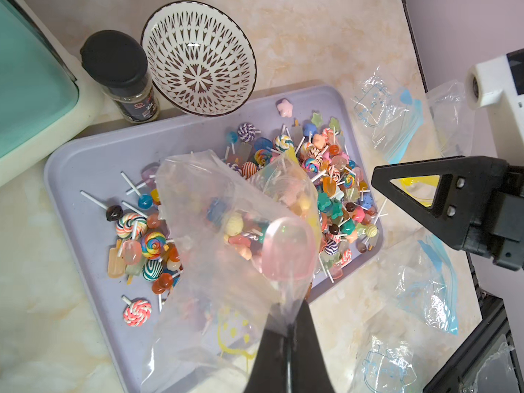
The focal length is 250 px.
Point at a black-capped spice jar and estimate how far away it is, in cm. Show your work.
Location: (115, 61)
Endpoints: (104, 92), (146, 58)
Size in the image = √((146 - 104)² + (92 - 58)²) = 54 px
Physical size ≈ 4.0 cm
Distance = focal length · physical size / size in the image = 250 · 4.0 / 54 = 18.5 cm
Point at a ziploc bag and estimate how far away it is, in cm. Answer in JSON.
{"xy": [417, 280], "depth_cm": 40.0}
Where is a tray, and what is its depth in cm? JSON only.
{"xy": [85, 164], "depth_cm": 24.8}
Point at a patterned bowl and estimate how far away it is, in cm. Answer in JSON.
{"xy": [195, 44], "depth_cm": 28.8}
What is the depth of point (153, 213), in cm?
26.8
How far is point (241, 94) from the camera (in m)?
0.28
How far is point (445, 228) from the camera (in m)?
0.19
